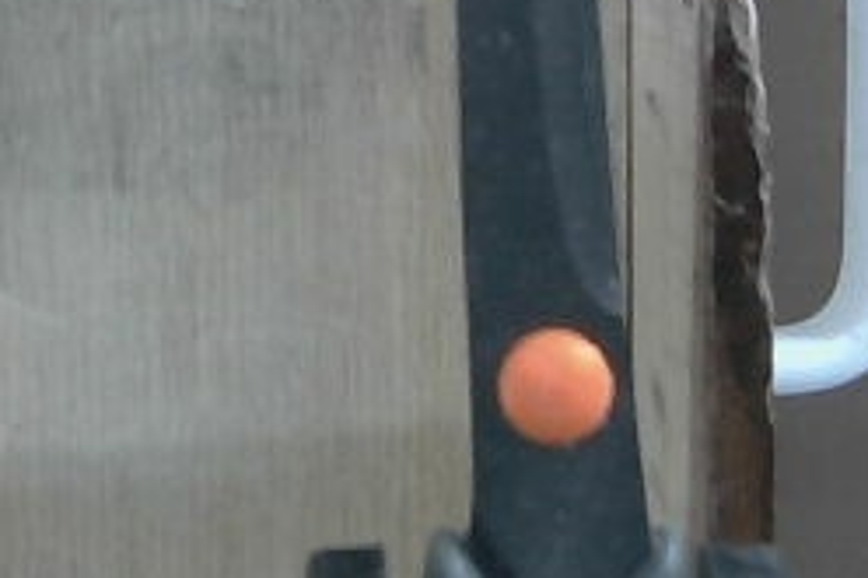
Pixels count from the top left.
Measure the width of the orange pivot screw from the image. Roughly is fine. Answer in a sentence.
The orange pivot screw is roughly 1 cm across.

